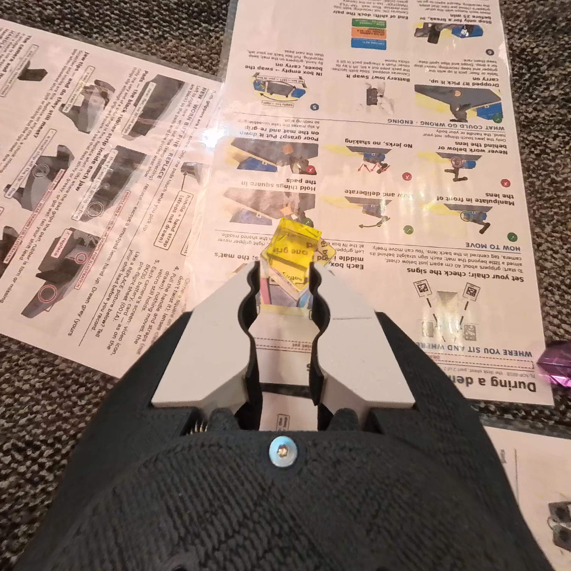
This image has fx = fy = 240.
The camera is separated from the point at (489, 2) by 0.261 meters.
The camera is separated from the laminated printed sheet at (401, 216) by 0.210 meters.
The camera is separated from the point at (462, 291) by 0.196 meters.
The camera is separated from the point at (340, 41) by 0.249 meters.
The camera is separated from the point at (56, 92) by 0.234 meters.
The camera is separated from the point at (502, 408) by 0.178 meters.
